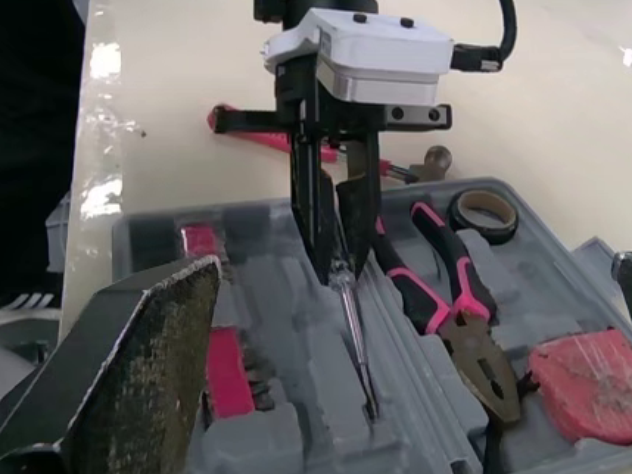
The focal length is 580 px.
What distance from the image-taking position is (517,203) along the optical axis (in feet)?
1.141

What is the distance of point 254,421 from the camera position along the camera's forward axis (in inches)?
9.13

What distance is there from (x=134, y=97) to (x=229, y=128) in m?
0.216

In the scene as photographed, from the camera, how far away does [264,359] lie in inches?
10.22

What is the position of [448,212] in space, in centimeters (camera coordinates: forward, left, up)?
(34.7, -8.1, 1.5)

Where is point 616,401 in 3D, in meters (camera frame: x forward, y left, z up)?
(0.244, -0.133, -0.073)

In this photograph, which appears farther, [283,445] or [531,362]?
[531,362]

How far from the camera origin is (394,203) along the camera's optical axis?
0.343 meters

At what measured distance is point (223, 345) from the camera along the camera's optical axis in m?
0.258

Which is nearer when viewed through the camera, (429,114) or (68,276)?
(429,114)

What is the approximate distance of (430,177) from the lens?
0.376 meters

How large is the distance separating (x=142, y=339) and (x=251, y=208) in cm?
25.8

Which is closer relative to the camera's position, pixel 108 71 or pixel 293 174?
pixel 293 174

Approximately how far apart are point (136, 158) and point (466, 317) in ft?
0.813

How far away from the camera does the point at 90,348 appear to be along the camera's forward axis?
6.6 cm

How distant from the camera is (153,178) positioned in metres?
0.382

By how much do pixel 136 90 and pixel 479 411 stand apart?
37.0cm

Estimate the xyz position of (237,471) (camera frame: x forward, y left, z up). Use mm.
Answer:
(221, 30, -89)

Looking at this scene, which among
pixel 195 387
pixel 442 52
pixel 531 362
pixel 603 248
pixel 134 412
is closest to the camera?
pixel 134 412

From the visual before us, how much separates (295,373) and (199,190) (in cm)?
16.1

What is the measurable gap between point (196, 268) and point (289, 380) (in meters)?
0.168

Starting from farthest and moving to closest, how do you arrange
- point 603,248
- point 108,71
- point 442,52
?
point 108,71, point 603,248, point 442,52

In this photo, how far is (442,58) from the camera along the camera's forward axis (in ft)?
0.693
